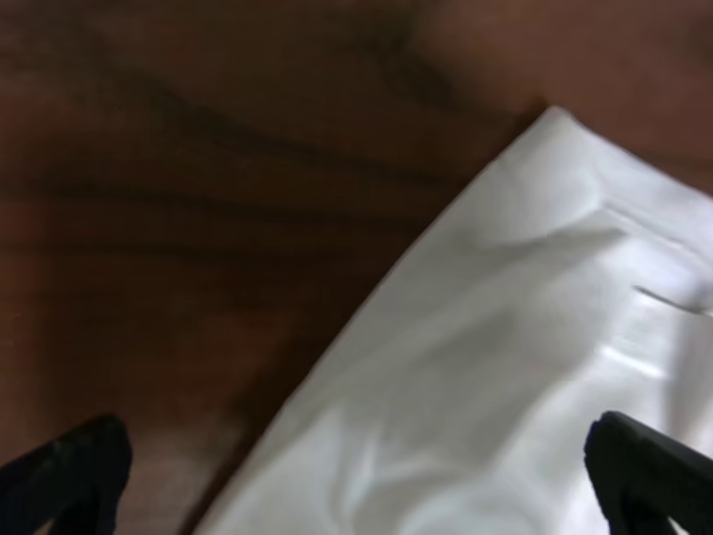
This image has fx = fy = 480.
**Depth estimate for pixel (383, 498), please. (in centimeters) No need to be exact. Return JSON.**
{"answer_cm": 13}

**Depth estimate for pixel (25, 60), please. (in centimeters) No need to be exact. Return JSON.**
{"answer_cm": 12}

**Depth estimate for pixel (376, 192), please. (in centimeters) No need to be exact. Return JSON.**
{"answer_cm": 14}

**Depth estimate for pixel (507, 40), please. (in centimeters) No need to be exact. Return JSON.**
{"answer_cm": 14}

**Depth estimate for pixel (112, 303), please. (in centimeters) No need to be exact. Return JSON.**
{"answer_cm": 13}

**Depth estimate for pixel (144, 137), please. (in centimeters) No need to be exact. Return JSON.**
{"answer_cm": 13}

